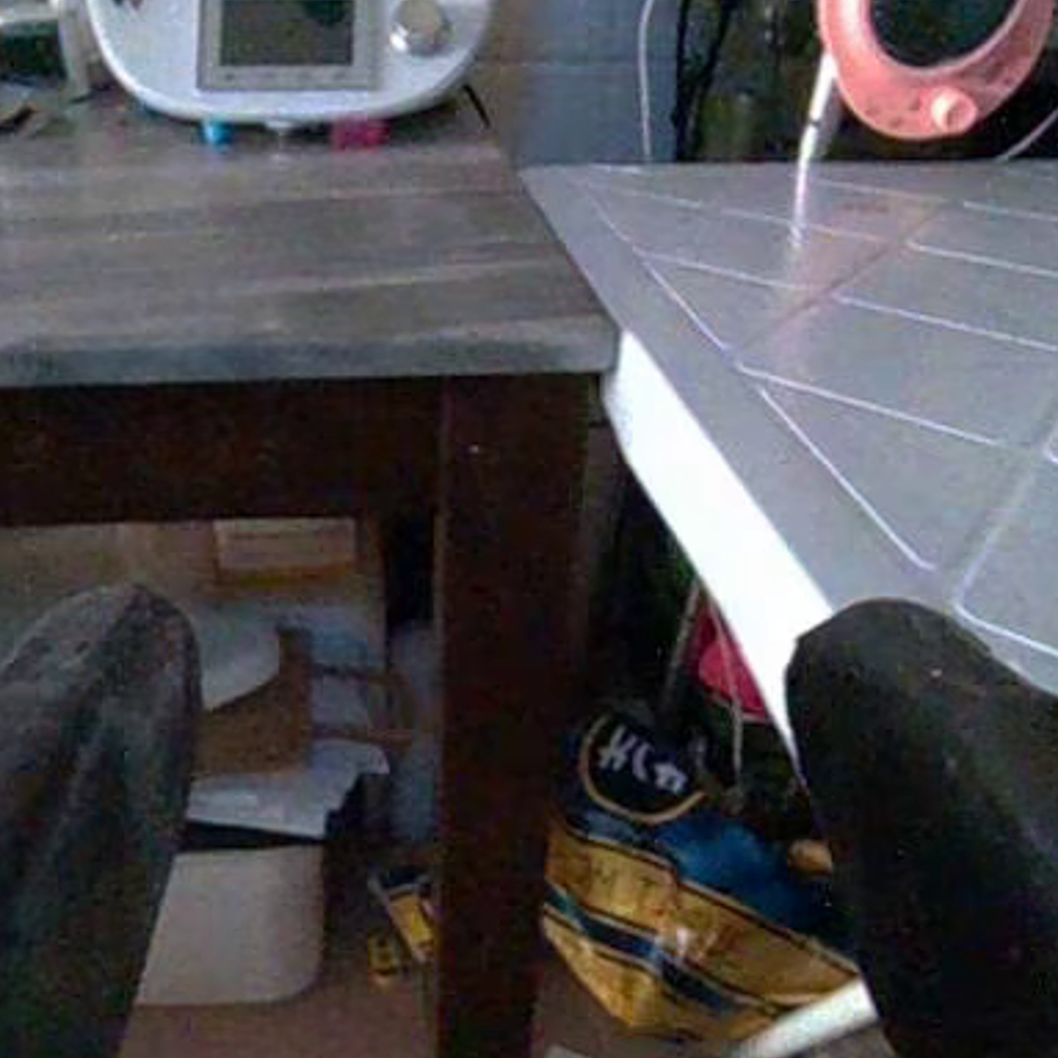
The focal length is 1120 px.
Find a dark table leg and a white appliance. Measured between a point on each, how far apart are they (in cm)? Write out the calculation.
Dark table leg: at (512, 432), depth ≈ 46.2 cm
White appliance: at (225, 29), depth ≈ 72.7 cm
Gap across the image ≈ 34.1 cm
Depth gap = 72.7 − 46.2 = 26.5 cm
Straight-line distance = √(gap across the image² + depth gap²) = √(34.1² + 26.5²) = 43.2 cm
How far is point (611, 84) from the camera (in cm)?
90.9
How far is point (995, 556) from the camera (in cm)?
28.2
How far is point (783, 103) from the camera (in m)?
0.832
